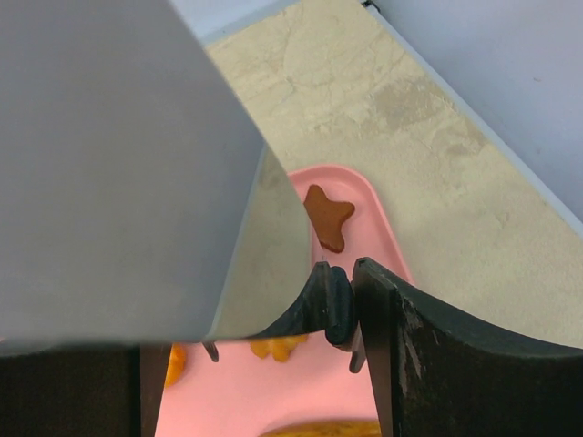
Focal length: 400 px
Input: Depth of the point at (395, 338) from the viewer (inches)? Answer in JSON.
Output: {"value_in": 4.0}
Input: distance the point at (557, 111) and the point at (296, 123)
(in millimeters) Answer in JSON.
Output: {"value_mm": 179}
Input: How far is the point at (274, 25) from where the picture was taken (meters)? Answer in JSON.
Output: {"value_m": 0.355}
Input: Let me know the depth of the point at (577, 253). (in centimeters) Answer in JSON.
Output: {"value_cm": 24.5}
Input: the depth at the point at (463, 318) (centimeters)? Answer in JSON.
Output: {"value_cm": 9.2}
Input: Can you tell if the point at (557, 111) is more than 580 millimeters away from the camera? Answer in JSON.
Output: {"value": false}
